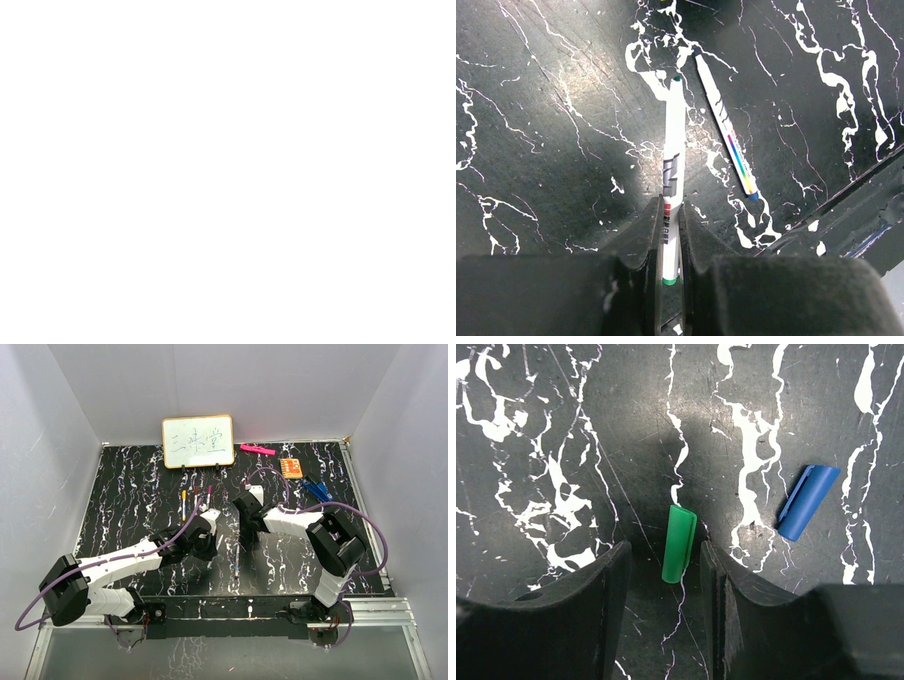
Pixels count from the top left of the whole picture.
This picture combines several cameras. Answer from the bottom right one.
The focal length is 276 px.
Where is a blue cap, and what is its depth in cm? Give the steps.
Pixel: (810, 502)
Edges: (780, 536), (825, 466)
Apparent span = sqrt((825 - 780)^2 + (536 - 466)^2) = 83 px
Real span: about 4.0 cm
Depth = focal length * real span / apparent span = 276 * 4.0 / 83 = 13.3 cm
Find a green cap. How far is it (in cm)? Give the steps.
Pixel: (679, 543)
Edges: (665, 543), (692, 546)
Apparent span = sqrt((692 - 665)^2 + (546 - 543)^2) = 27 px
Real span: about 1.5 cm
Depth = focal length * real span / apparent span = 276 * 1.5 / 27 = 15.3 cm
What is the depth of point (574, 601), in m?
0.07
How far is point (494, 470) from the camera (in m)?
0.14
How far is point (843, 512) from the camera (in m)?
0.15
